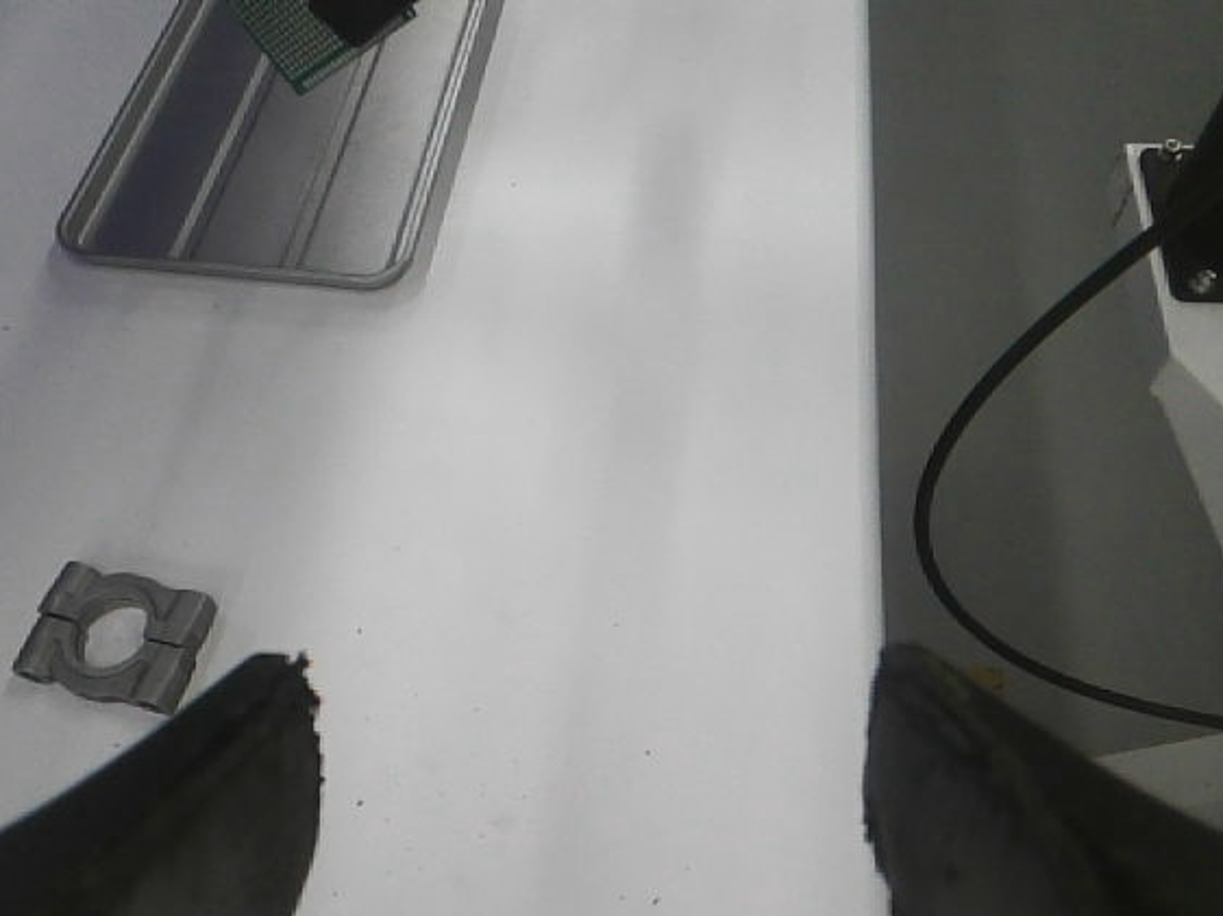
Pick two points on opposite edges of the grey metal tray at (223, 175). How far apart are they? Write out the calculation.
True size ≈ 15.0 cm
Opposite edges: (118, 115), (459, 147)
Size in the image = √((459 − 118)² + (147 − 115)²) = 342 px
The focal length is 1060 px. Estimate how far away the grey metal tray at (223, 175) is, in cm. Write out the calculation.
Depth = focal length × true size ÷ size in the image = 1060 × 15.0 ÷ 342 = 46.5 cm
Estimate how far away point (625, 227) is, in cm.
44.0
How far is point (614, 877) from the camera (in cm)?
30.6
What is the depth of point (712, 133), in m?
0.47
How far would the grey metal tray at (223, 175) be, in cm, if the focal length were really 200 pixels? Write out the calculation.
Depth = focal length × true size ÷ size in the image = 200 × 15.0 ÷ 342 = 8.8 cm
